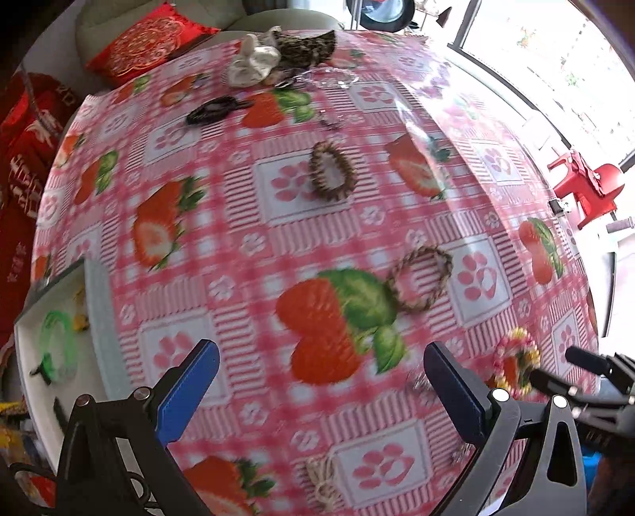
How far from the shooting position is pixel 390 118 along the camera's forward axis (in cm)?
23.3

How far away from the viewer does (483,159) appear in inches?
8.91

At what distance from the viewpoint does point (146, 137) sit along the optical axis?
218mm

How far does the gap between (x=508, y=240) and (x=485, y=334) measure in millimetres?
103

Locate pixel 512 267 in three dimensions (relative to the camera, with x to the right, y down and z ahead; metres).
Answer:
(0.189, -0.004, 0.187)

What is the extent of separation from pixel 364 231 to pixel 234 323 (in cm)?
12.1

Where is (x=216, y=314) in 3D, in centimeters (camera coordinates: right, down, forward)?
(-7.5, 3.2, 16.6)

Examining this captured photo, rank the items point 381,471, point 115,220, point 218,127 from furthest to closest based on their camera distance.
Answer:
point 218,127, point 115,220, point 381,471

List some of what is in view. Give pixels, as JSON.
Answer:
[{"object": "green bracelet", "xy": [58, 345]}, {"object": "white tray", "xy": [28, 337]}, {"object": "twisted brown bracelet", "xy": [419, 278]}]

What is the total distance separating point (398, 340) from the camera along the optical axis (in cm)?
16.7

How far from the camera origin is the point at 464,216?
0.654 feet

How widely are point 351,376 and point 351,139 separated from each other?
0.700 ft

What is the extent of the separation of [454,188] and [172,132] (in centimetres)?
32.0

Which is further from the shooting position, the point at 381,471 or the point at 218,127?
the point at 218,127

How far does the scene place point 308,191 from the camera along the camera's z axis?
0.198 m

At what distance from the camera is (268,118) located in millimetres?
224

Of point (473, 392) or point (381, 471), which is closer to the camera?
point (473, 392)

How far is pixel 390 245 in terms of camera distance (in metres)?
0.187
